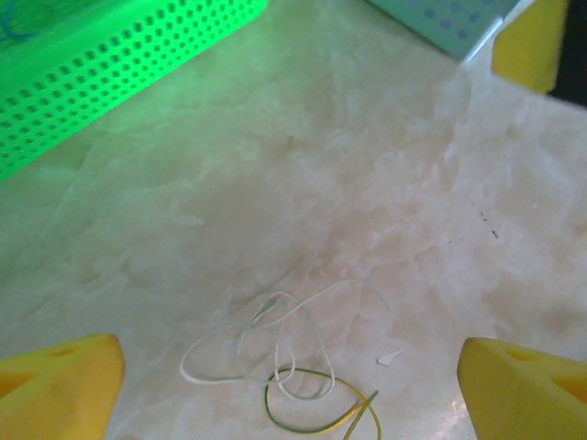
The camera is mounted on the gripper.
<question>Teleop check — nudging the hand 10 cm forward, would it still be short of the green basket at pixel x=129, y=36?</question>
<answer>Yep</answer>
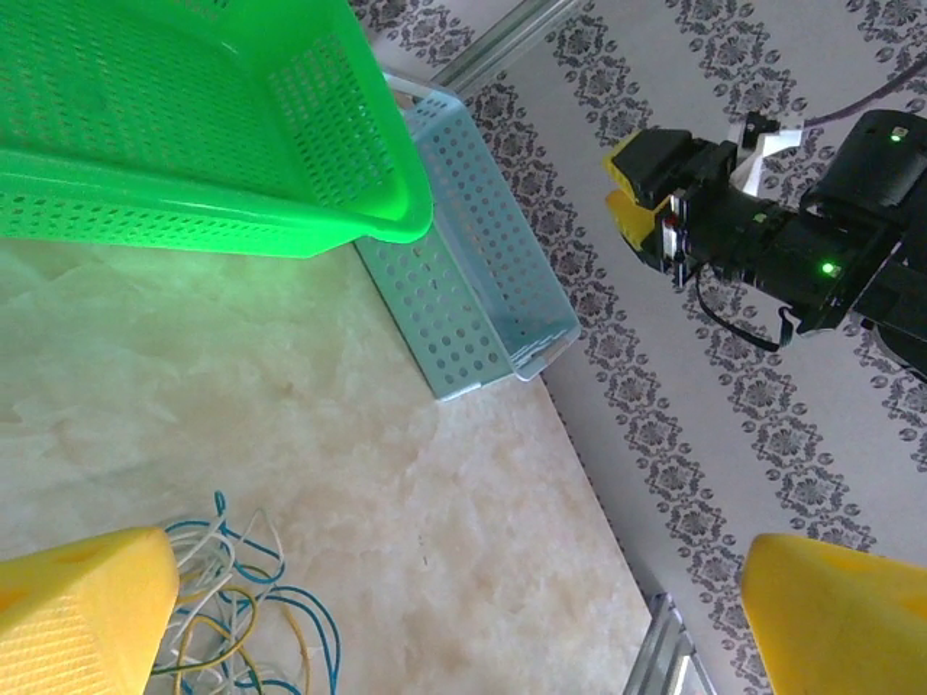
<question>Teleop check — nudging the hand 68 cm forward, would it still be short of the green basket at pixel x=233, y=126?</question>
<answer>Nope</answer>
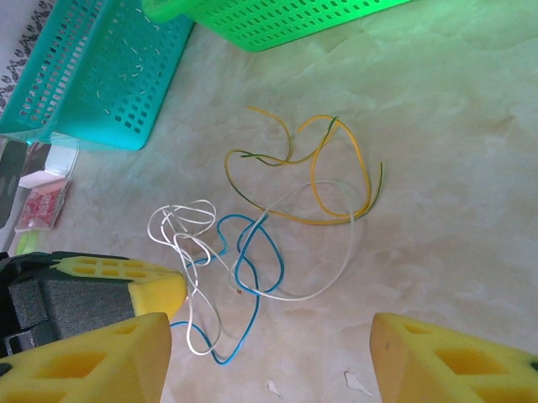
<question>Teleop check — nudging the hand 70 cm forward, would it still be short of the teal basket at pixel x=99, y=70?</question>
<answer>Nope</answer>
